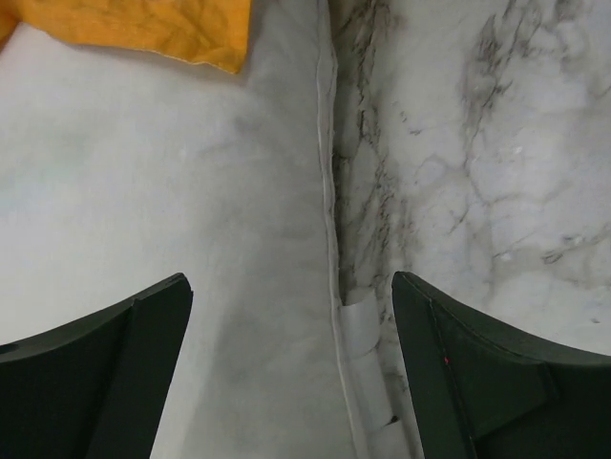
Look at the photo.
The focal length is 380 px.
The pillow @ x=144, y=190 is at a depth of 0.20 metres.
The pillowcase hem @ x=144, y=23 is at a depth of 0.22 metres.
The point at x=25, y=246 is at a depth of 0.19 metres.
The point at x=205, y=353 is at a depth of 0.18 metres.
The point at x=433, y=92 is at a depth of 0.33 metres.
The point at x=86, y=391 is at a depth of 0.08 metres.
